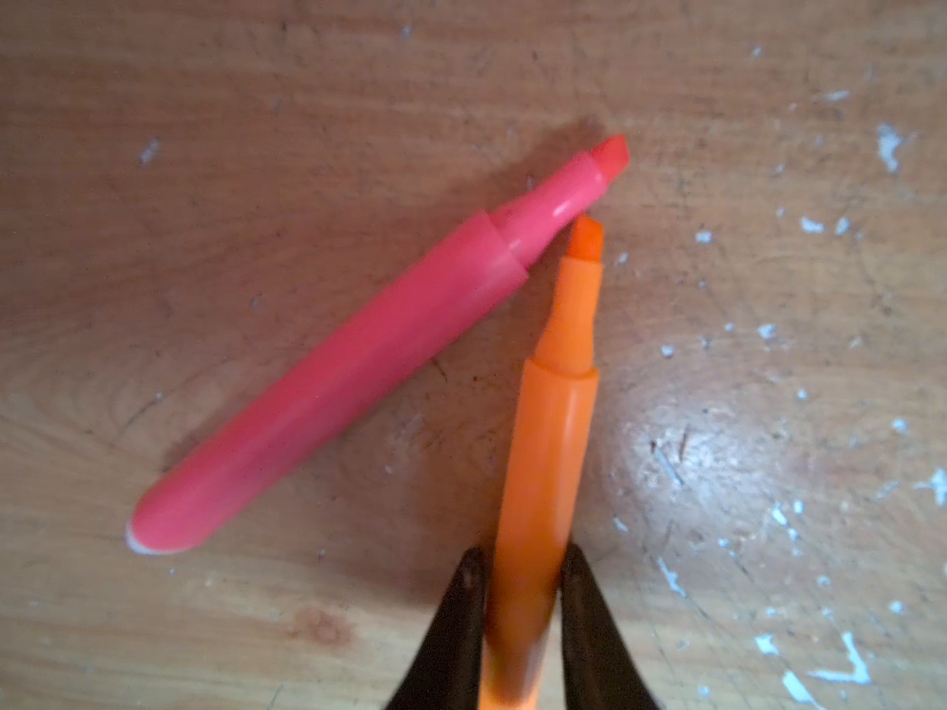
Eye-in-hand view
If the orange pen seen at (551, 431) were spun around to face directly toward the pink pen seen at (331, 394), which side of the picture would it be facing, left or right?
left
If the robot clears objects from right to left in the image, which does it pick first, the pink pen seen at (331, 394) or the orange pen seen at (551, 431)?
the orange pen
